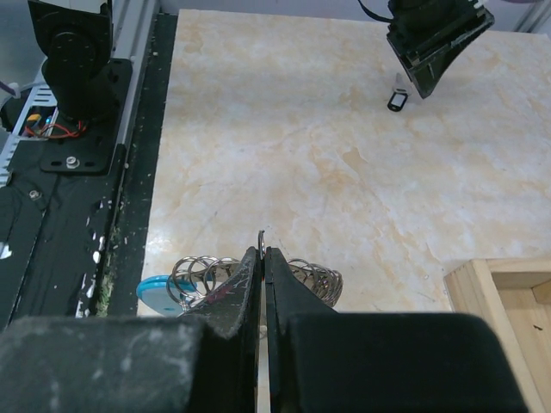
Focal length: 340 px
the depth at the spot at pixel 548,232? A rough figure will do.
40 cm

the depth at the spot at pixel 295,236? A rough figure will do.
36 cm

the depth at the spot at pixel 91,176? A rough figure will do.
37 cm

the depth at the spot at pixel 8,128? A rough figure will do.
40 cm

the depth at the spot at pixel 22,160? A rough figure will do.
37 cm

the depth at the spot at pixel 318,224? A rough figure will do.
38 cm

